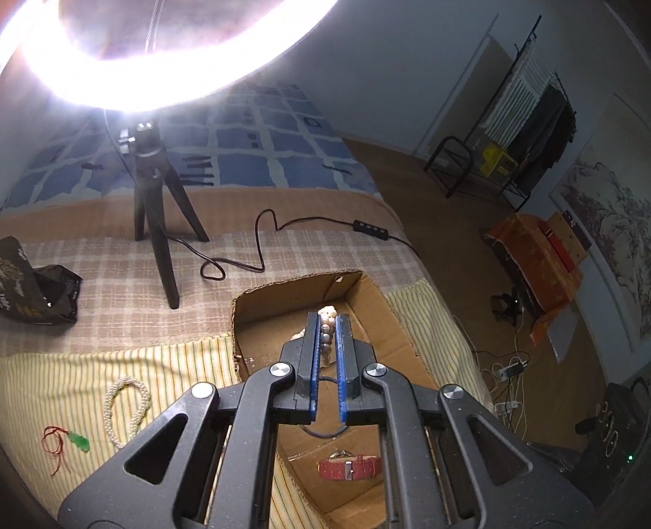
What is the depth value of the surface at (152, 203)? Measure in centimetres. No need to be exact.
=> 20 cm
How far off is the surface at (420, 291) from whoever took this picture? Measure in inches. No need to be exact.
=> 16 in
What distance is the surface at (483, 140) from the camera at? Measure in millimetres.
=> 1712 mm
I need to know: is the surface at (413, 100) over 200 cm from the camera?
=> no
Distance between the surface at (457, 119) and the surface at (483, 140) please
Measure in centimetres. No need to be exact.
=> 30 cm
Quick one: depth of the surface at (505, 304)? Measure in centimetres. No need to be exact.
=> 103 cm
